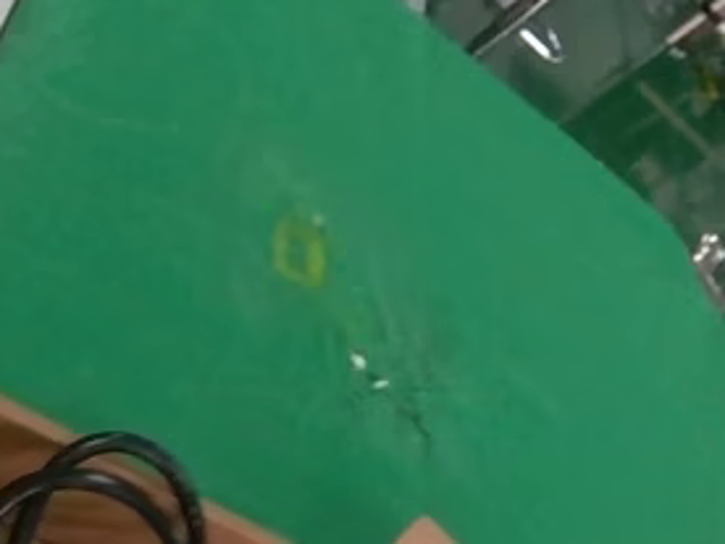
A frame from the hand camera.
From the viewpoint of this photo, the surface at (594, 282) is 74.8 cm away.
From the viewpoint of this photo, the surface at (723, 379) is 81.8 cm away.
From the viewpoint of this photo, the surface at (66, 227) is 42.1 cm away.
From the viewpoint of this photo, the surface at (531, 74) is 345.1 cm away.
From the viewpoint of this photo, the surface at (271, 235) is 52.0 cm away.
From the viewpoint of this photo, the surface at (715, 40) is 479.1 cm away.
